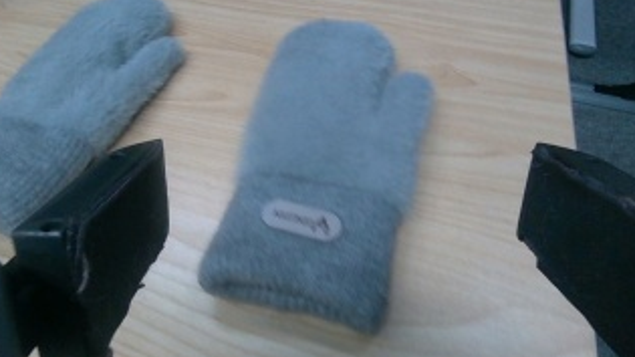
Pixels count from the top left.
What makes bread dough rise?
yeast
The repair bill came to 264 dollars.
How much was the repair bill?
264 dollars
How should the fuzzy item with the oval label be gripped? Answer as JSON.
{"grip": "pinch the soft fabric gently", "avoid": "pulling on the label"}
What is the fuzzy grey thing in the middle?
a mitten
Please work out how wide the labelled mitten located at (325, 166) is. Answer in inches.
3.7 inches
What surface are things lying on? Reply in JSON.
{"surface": "tabletop", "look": "light wood grain"}
